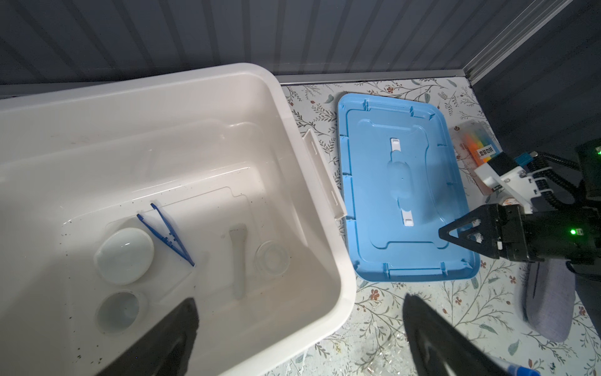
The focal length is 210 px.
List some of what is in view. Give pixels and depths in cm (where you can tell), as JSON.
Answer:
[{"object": "marker pack", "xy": [478, 146], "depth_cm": 45.0}, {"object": "white bin", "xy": [195, 97], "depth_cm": 19.1}, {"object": "grey cloth", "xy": [549, 299], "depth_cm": 35.0}, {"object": "pestle", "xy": [238, 260], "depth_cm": 30.9}, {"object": "small glass dish", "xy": [271, 260]}]

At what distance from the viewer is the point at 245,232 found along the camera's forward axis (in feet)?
1.06

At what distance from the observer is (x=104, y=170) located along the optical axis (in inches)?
9.25

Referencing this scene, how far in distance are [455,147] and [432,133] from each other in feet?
0.20

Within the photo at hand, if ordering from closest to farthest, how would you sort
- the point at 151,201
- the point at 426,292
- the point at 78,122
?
the point at 78,122 < the point at 151,201 < the point at 426,292

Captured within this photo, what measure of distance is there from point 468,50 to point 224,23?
572mm

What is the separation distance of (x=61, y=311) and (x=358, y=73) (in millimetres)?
622

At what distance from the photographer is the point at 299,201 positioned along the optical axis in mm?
210

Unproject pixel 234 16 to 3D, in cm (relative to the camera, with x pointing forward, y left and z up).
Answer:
(33.3, 10.5, 25.4)

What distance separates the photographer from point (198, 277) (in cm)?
29.2

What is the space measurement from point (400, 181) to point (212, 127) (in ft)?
1.11

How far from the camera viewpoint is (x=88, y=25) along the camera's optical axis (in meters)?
0.30

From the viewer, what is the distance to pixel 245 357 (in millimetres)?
144

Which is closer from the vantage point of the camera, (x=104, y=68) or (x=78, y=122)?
(x=78, y=122)

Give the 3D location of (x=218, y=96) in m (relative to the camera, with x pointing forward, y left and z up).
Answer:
(0.201, 0.078, 0.082)

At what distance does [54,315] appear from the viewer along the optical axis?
0.825 ft

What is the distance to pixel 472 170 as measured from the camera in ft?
1.47

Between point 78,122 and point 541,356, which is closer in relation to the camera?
point 78,122
